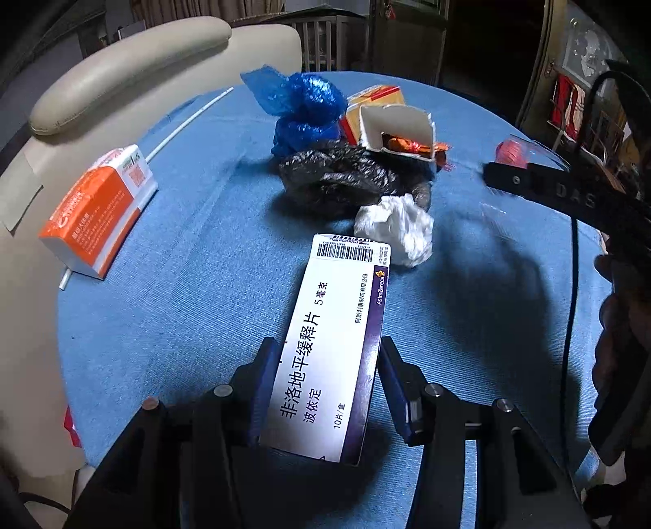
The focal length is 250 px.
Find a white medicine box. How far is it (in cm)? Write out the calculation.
Pixel: (330, 346)
Edge pixels: (285, 338), (377, 357)
Apparent span = √((377 − 285)² + (357 − 338)²) = 94 px
True span ≈ 4.3 cm
Depth = focal length × true span ÷ apparent span = 250 × 4.3 ÷ 94 = 11.4 cm
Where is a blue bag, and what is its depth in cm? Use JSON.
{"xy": [301, 110], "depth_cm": 17.2}
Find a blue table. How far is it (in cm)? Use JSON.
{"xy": [183, 285], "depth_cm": 17.0}
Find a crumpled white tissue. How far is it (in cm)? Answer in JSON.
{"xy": [395, 228], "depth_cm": 14.3}
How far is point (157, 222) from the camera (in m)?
0.208
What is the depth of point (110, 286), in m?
0.170
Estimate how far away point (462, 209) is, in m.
0.207
